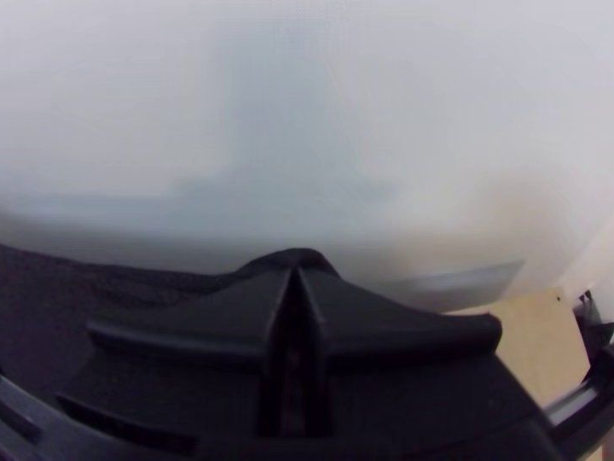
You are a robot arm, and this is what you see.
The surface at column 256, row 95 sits 6.5 inches from the camera.
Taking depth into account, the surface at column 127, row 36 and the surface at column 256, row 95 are 3.6 inches apart.
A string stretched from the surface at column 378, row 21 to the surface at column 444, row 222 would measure 8.3 inches.
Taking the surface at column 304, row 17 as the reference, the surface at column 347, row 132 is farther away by 2.5 inches.
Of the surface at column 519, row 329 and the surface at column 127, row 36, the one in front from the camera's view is the surface at column 127, row 36.
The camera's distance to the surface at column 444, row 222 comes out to 11.1 inches.
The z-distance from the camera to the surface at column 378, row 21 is 5.3 inches.
